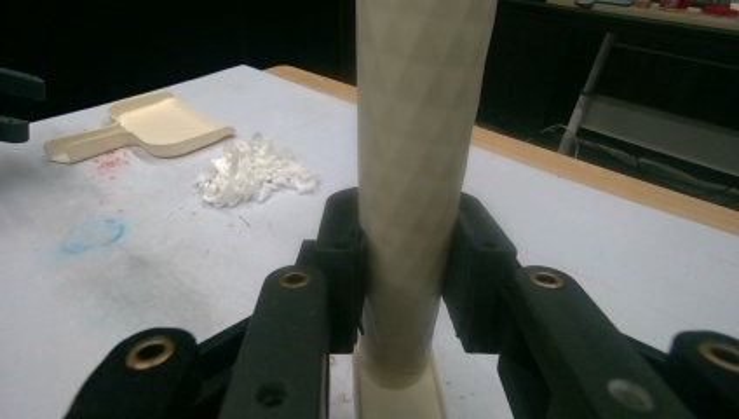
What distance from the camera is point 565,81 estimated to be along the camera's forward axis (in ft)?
5.197

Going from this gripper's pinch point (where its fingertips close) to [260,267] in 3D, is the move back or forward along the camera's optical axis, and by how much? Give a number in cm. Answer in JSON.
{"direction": "forward", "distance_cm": 20.3}

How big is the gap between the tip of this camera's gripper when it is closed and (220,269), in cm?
24.3

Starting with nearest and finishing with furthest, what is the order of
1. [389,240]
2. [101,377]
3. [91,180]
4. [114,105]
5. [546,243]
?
[101,377] < [389,240] < [546,243] < [91,180] < [114,105]

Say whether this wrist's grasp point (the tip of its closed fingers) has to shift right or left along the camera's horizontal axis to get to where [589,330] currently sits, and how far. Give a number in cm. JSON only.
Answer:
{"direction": "right", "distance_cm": 2.5}

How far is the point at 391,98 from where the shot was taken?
0.067m

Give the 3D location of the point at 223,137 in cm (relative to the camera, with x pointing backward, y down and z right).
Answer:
(-48.5, -9.2, -18.6)

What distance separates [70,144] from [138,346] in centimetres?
50.1

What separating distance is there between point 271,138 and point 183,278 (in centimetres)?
24.4

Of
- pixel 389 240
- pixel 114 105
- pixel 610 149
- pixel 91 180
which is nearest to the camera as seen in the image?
pixel 389 240

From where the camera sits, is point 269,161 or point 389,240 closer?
point 389,240

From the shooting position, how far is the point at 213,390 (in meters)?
0.062

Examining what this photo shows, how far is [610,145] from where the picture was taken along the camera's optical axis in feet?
5.578

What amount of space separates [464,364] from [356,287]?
0.670ft

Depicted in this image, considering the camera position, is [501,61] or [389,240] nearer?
[389,240]

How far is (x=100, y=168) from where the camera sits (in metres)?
0.424

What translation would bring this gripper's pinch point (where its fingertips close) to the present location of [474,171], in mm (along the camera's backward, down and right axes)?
(-337, -51, 117)

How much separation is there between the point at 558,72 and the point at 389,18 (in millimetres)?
1818

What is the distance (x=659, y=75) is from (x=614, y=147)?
0.419 metres

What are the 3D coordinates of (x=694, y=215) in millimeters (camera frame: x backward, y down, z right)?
(-424, 7, 368)

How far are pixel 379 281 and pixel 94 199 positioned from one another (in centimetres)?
40.3

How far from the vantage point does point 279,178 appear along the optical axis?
16.48 inches

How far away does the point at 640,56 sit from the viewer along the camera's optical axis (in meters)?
1.362

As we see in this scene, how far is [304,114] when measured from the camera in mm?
558

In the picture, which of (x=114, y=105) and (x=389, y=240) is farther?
(x=114, y=105)

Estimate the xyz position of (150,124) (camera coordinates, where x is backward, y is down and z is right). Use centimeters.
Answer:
(-51.4, -11.5, -29.7)

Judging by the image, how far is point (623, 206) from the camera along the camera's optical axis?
1.324 ft
